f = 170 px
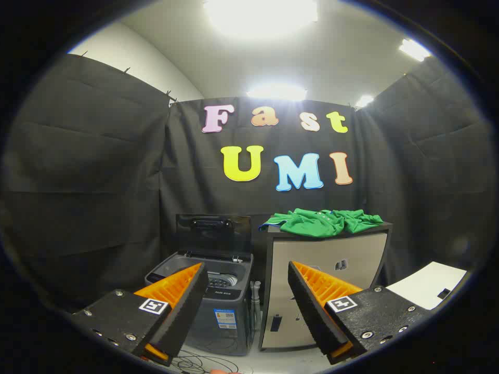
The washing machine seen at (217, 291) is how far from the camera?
44.1 centimetres

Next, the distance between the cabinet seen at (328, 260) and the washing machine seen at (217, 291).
36.0 centimetres

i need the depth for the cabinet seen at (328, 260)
39.5 centimetres

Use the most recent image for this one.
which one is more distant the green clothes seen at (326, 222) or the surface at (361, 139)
The surface at (361, 139)

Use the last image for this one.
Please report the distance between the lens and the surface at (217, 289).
44.9 centimetres

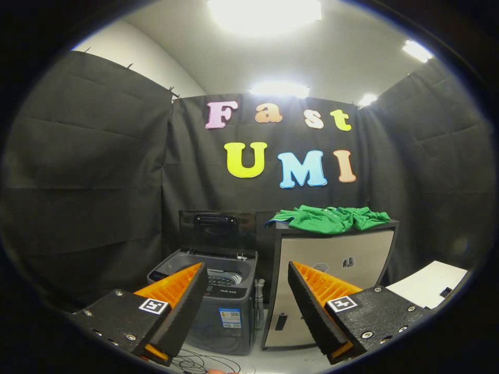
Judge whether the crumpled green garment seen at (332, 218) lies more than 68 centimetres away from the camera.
No

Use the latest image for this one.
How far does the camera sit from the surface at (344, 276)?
37.9 centimetres

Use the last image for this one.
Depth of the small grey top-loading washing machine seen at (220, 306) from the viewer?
37.4 centimetres

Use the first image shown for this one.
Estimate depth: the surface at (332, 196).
118.8 centimetres

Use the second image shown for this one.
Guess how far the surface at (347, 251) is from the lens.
38.4 centimetres

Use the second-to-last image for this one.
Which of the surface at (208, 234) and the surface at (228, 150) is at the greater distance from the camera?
The surface at (228, 150)

